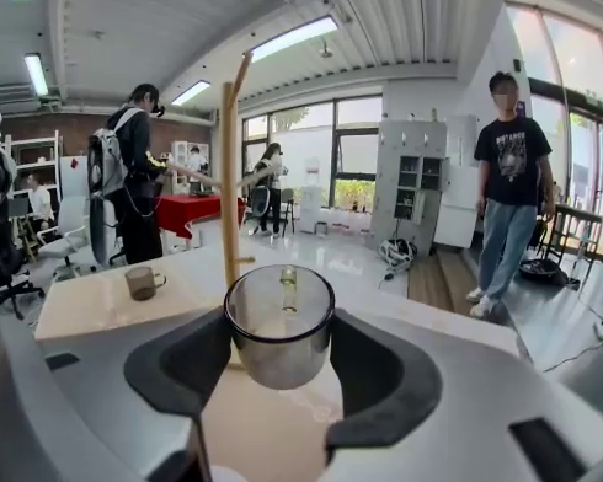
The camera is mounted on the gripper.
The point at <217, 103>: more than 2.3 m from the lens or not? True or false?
True.

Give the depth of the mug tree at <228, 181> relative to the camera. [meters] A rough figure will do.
0.2 m.

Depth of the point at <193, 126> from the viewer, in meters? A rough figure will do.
3.8 m.

